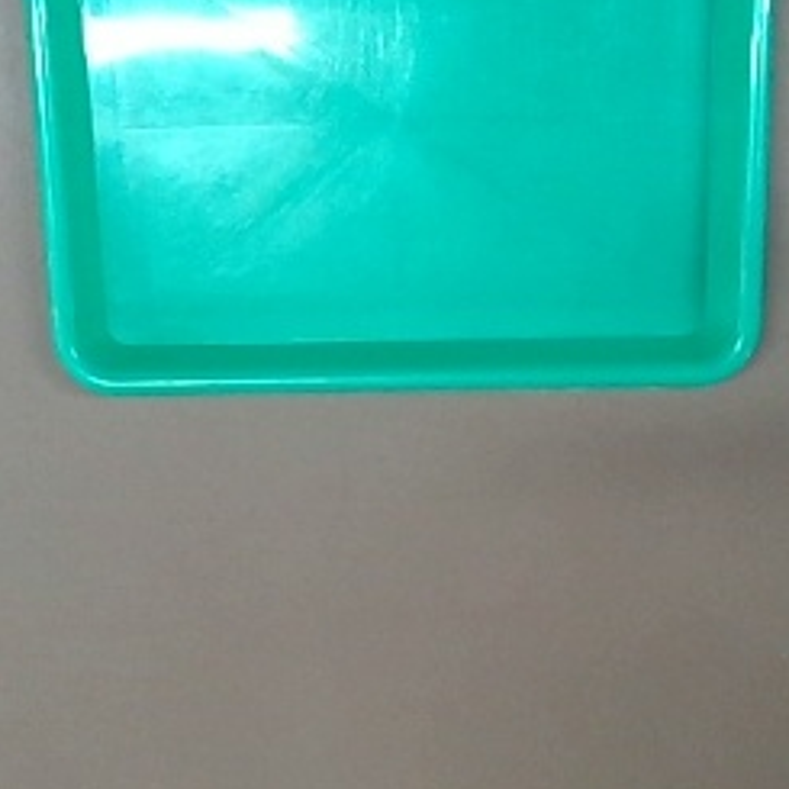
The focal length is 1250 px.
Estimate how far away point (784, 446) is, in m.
0.628
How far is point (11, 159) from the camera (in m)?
0.605
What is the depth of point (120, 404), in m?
0.632
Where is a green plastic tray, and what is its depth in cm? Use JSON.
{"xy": [407, 98], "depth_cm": 59.3}
